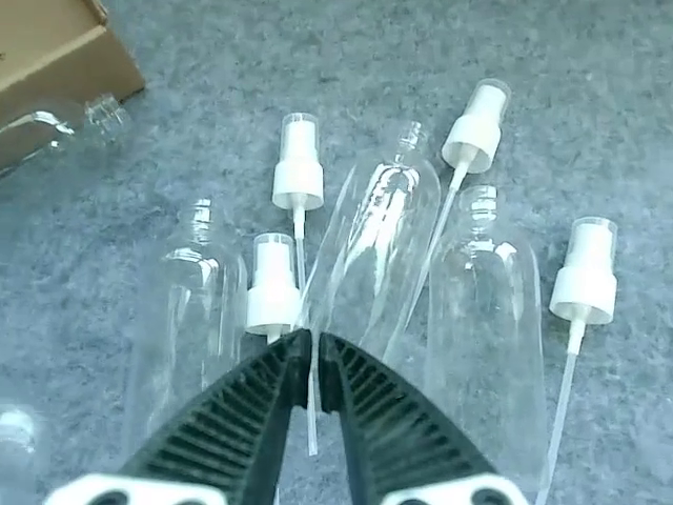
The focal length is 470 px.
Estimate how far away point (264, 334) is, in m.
0.195
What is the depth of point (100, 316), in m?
0.210
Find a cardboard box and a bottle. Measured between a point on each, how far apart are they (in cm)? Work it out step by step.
Cardboard box: pixel (61, 52), depth ≈ 20.7 cm
Bottle: pixel (485, 372), depth ≈ 19.4 cm
Gap in the image plane ≈ 22.7 cm
Depth gap = 20.7 - 19.4 = 1.3 cm
Straight-line distance = sqrt(gap in the image plane^2 + depth gap^2) = sqrt(22.7^2 + 1.3^2) = 22.7 cm
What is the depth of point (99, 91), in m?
0.233
